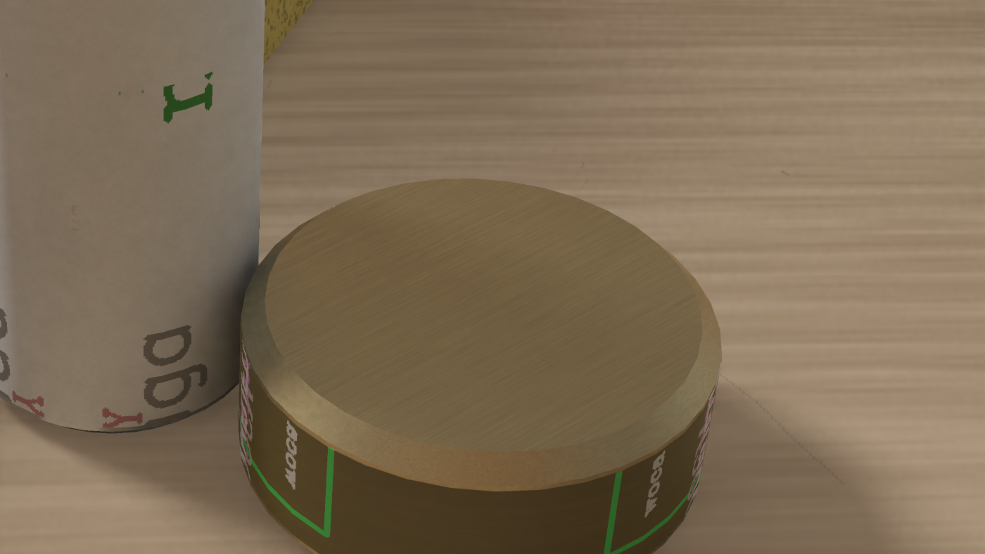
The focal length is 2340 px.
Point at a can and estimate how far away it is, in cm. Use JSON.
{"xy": [475, 376], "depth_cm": 39.5}
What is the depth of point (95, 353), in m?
0.411
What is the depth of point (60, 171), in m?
0.388
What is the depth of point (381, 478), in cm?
38.2
